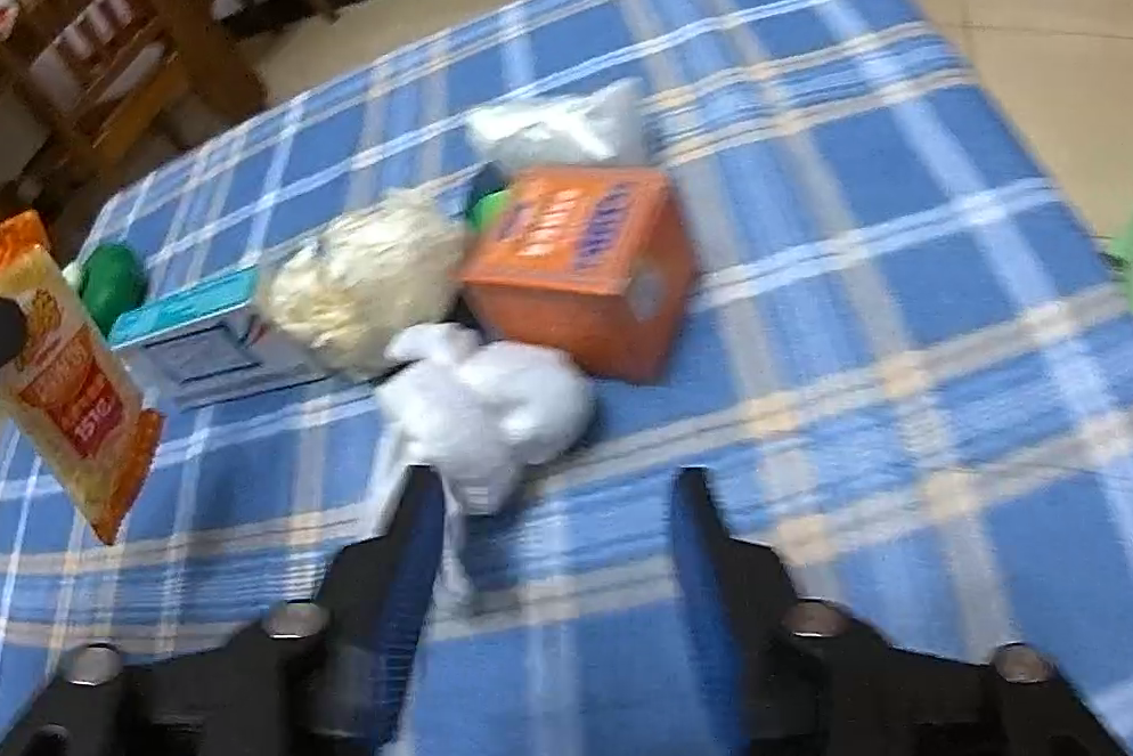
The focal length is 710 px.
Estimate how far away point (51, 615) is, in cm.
23.7
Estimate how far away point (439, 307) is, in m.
0.216
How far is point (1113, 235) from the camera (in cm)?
71.8
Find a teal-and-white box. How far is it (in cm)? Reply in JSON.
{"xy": [202, 343], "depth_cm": 23.9}
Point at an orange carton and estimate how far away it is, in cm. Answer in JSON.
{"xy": [581, 267], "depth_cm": 17.9}
